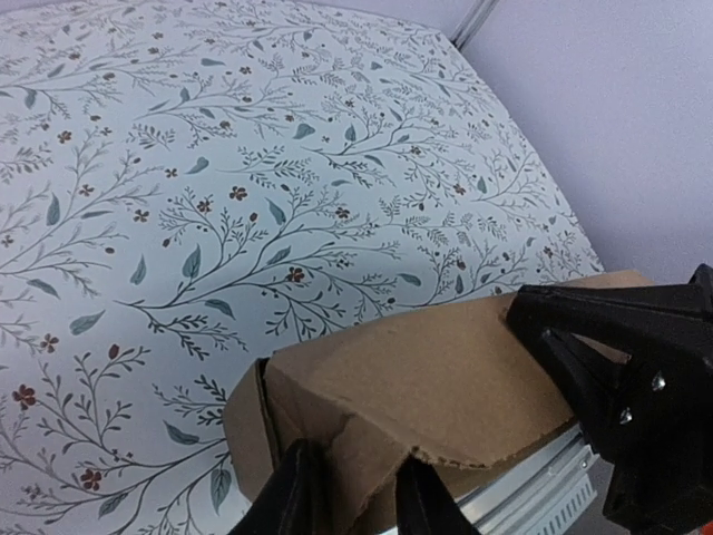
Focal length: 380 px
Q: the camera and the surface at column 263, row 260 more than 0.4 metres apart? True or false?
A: false
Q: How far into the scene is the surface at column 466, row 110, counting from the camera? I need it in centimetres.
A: The surface at column 466, row 110 sits about 58.6 centimetres away.
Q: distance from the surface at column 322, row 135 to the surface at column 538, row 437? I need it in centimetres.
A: About 38.6 centimetres.
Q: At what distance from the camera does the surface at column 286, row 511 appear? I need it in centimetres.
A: It's 6.2 centimetres away.
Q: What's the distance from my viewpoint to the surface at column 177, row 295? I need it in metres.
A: It's roughly 0.277 metres from the lens.
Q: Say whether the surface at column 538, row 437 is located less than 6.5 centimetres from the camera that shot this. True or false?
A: false
